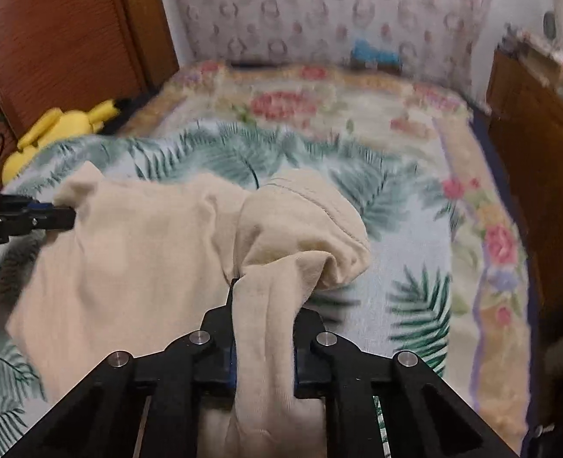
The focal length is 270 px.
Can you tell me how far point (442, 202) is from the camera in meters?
0.20

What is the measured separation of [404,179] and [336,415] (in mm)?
216

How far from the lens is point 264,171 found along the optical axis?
0.24 meters

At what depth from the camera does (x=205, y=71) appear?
1.14 m

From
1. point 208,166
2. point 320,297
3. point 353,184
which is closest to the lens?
point 320,297

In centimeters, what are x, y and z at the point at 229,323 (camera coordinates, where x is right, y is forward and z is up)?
(-1.7, 8.3, -3.1)

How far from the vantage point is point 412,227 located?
18.9 cm

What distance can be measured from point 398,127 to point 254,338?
34.92 inches

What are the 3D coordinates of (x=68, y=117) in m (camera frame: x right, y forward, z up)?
(-0.701, 0.615, 0.366)

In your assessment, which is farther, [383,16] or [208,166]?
[383,16]

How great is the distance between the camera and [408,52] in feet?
4.43

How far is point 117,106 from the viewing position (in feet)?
2.27

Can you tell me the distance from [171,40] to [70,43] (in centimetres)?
130.7

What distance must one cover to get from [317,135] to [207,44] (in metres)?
1.69

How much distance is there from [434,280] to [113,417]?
18.7 cm

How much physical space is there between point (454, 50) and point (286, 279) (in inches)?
78.32

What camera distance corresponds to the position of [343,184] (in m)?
0.22

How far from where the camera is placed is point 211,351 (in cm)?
7.0

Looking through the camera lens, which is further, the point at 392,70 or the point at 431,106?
the point at 392,70

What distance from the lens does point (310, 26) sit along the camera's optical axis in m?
1.44

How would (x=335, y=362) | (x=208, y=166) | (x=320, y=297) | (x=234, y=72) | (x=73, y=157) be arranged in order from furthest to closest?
(x=234, y=72)
(x=73, y=157)
(x=208, y=166)
(x=320, y=297)
(x=335, y=362)

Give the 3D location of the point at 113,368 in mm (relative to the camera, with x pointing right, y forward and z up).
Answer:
(-45, 56, -39)

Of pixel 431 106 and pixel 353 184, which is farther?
pixel 431 106
